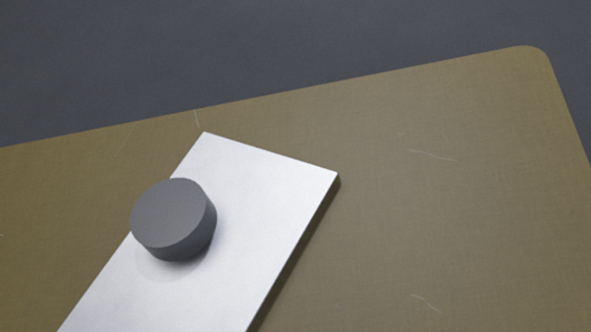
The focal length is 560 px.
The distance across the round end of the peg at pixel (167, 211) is 4.9 cm.
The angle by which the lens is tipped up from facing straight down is 40°.
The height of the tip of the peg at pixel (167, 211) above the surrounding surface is 1.8 cm.
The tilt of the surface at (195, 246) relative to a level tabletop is 89°.
